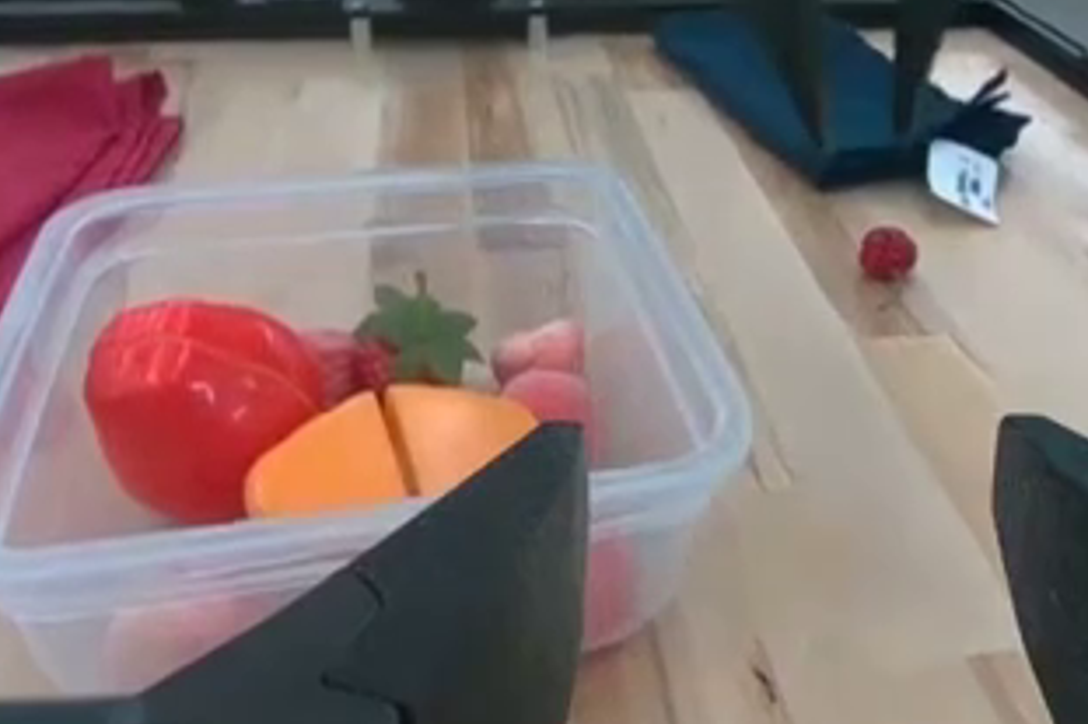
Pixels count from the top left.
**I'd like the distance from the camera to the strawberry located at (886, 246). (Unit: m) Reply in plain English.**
The distance between the lens and the strawberry located at (886, 246) is 0.455 metres.

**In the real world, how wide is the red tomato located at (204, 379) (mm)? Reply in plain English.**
For the red tomato located at (204, 379), the width is 52 millimetres.

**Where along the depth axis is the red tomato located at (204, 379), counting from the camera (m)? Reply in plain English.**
The red tomato located at (204, 379) has a depth from the camera of 0.289 metres.

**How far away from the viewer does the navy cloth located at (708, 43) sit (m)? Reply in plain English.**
The distance from the camera to the navy cloth located at (708, 43) is 0.674 metres.

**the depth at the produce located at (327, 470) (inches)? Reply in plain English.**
The camera sees the produce located at (327, 470) at a depth of 11.1 inches.

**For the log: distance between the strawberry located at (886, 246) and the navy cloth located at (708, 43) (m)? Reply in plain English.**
The distance of the strawberry located at (886, 246) from the navy cloth located at (708, 43) is about 0.261 metres.

